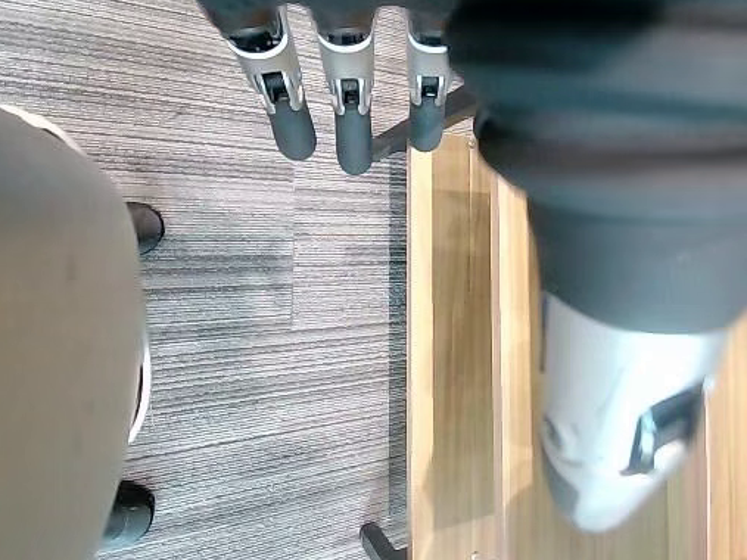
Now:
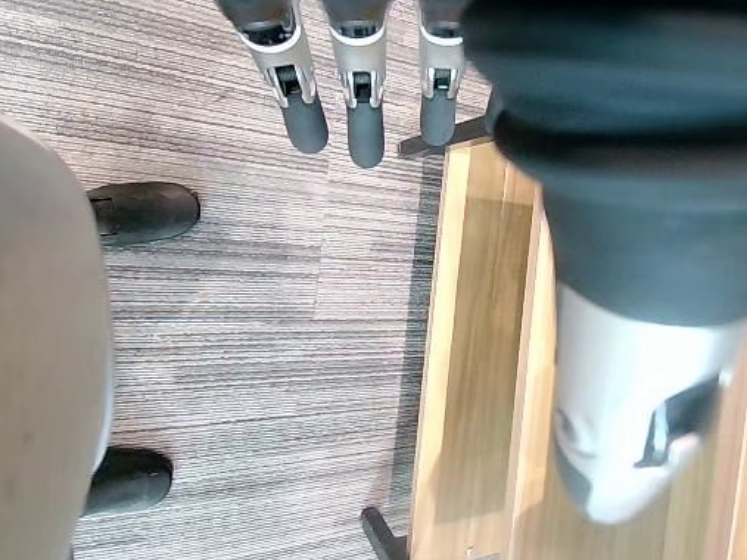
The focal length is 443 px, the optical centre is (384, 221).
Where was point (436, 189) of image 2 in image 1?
[404, 189]
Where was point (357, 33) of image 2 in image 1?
on the gripper
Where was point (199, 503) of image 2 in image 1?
[187, 534]
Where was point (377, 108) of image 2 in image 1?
moved
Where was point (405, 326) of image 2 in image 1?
[387, 329]
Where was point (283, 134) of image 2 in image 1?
[244, 146]
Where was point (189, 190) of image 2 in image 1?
[152, 208]
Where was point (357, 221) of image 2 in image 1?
[328, 227]
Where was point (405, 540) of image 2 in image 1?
[406, 551]
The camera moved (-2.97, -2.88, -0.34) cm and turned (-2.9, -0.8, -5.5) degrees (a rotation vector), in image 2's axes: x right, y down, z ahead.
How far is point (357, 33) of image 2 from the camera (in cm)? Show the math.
Same point in image 1: it moves with the camera, so can't triangulate
Depth ≈ 10.4 cm
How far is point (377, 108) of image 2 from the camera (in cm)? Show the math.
Same point in image 1: it moved, so can't triangulate
Depth ≈ 15.7 cm
